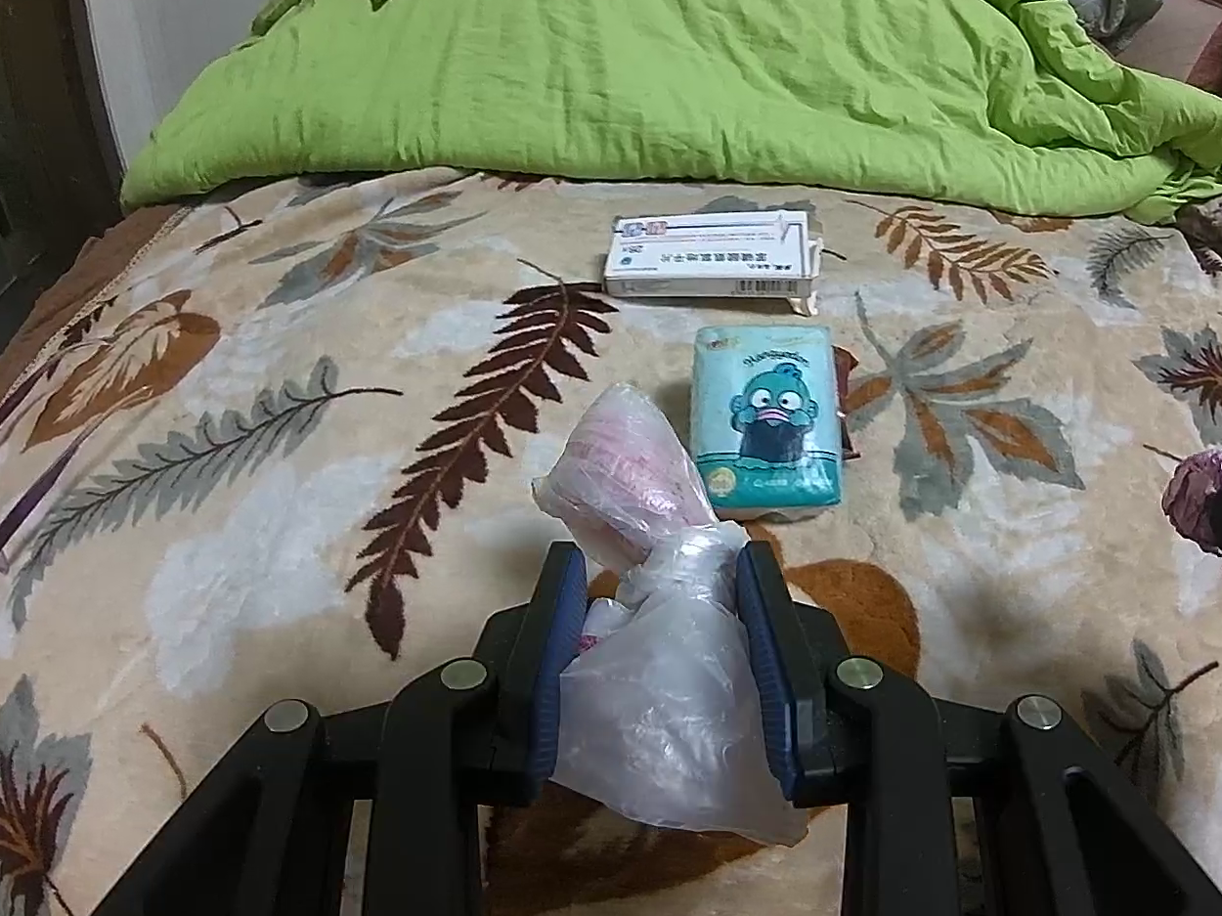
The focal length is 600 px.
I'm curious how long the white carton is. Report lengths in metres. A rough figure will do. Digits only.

0.12

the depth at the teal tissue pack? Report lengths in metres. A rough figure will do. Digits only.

0.22

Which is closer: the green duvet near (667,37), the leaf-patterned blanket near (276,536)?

leaf-patterned blanket

